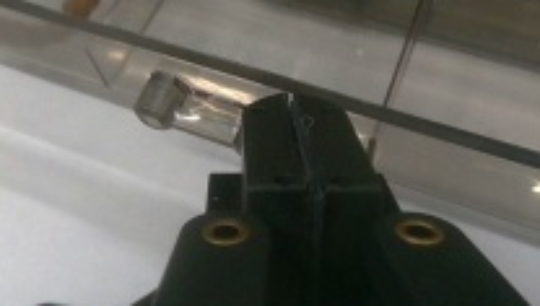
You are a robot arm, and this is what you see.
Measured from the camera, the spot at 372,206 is 8 centimeters away.
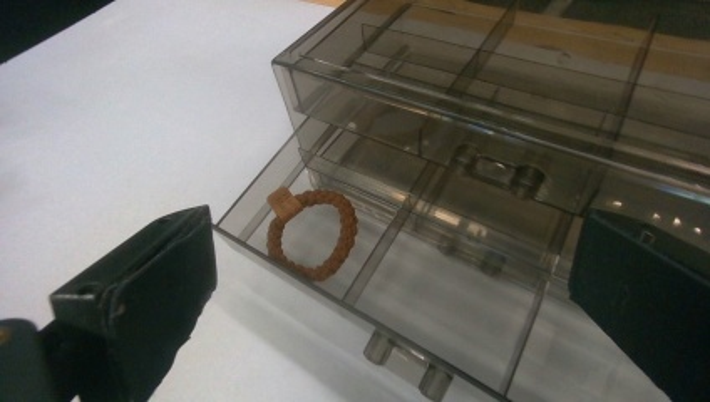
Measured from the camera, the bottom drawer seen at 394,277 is 21 centimeters away.
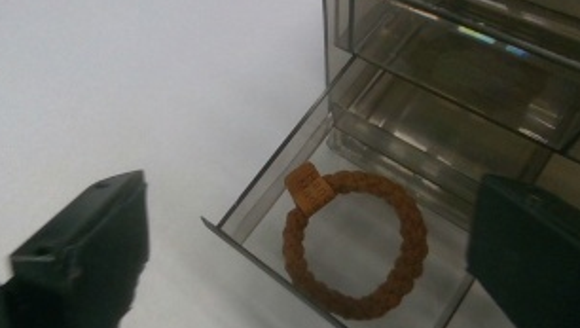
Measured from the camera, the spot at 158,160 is 22 centimeters away.
